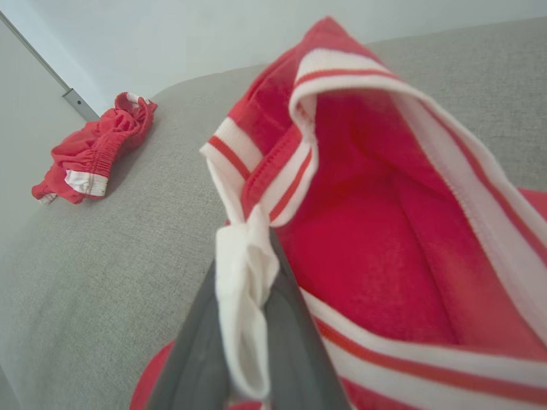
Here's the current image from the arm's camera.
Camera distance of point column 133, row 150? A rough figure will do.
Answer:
341mm
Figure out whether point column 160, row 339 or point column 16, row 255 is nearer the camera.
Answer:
point column 160, row 339
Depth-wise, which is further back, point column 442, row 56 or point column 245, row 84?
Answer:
point column 245, row 84
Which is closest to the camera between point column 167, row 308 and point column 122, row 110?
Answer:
point column 167, row 308
